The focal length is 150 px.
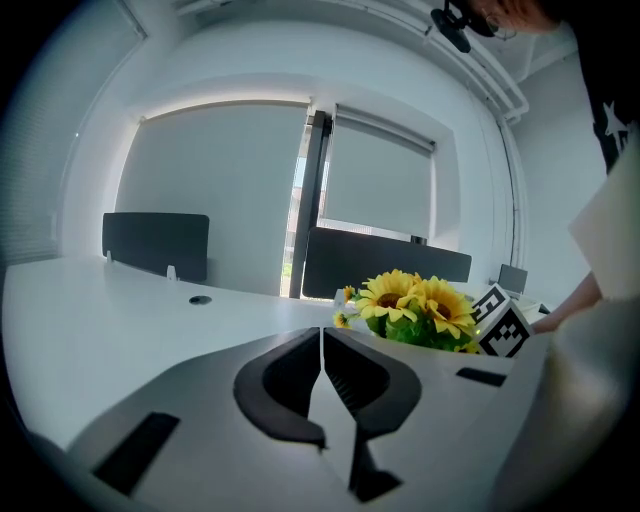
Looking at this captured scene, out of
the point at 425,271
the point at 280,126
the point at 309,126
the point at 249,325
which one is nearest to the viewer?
the point at 249,325

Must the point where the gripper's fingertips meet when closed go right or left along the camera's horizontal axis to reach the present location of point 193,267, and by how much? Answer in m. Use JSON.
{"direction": "left", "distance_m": 0.452}

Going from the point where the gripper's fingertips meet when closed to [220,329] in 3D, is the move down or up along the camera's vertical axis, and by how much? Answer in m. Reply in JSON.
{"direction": "down", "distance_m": 0.102}

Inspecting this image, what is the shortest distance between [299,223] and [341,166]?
370mm

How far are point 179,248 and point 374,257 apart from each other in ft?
2.275

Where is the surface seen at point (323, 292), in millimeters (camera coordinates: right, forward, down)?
(15, 492, 122)

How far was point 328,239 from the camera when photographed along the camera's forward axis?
47.1 cm

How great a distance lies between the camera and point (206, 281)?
0.620 meters

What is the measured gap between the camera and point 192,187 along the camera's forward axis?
1.870 ft

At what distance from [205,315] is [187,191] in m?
0.648

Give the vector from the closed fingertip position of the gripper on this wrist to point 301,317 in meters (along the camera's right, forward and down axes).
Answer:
(-0.055, 0.278, 0.113)

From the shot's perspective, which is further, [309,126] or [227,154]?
[309,126]

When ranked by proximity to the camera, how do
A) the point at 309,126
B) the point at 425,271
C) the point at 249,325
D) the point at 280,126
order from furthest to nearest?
the point at 309,126, the point at 280,126, the point at 425,271, the point at 249,325

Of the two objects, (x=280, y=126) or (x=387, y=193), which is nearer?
(x=280, y=126)

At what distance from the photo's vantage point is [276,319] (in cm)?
35.7

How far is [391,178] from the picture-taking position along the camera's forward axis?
2.465 feet

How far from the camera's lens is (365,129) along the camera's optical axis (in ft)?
2.307

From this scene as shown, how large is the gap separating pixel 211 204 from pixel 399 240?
2.649 ft

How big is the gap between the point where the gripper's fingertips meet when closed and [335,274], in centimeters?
38.1

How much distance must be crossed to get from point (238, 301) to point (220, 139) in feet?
2.546

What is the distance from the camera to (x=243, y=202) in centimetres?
61.3

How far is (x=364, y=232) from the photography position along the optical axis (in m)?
0.824

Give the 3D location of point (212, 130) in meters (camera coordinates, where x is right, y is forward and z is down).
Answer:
(-0.551, 0.549, -0.651)

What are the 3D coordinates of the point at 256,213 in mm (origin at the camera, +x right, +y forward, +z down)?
(-275, 626, -187)

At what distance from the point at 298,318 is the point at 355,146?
869 mm

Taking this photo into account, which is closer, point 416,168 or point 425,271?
point 425,271

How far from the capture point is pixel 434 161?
0.764 meters
